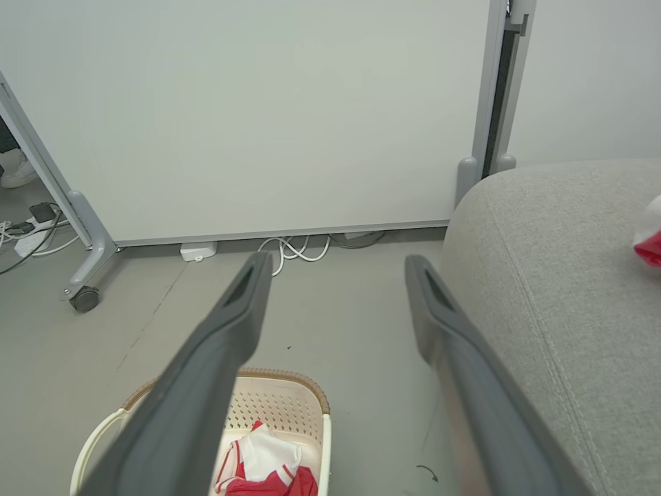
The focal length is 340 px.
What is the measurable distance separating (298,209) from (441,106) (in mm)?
392

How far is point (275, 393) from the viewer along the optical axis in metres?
0.487

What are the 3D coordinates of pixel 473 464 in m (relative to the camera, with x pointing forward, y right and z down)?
(0.060, 0.026, 0.040)

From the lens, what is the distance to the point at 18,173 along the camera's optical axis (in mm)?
1668

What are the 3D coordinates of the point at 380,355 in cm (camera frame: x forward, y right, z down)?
(64.4, 9.5, 20.6)

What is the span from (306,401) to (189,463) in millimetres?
447

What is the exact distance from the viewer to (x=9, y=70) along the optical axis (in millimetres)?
659

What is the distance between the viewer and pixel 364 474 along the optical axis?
0.490 m

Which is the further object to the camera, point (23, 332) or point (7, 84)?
point (23, 332)

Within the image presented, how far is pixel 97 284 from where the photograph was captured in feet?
3.016

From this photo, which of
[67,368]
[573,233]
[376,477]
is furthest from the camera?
[67,368]

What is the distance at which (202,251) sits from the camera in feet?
3.100

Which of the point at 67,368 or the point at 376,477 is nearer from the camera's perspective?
the point at 376,477

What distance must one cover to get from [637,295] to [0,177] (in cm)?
248.0

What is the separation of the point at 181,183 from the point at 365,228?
458 mm

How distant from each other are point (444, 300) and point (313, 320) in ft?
2.182

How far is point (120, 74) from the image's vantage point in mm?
653

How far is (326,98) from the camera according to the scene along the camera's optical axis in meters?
0.656

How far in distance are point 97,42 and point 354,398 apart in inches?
31.79

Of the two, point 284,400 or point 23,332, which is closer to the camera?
point 284,400

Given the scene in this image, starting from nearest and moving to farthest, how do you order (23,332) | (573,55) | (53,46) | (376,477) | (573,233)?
(573,233), (376,477), (573,55), (53,46), (23,332)

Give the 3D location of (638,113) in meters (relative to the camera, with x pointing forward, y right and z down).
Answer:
(0.616, 0.607, -0.266)

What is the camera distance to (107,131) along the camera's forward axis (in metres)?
0.733
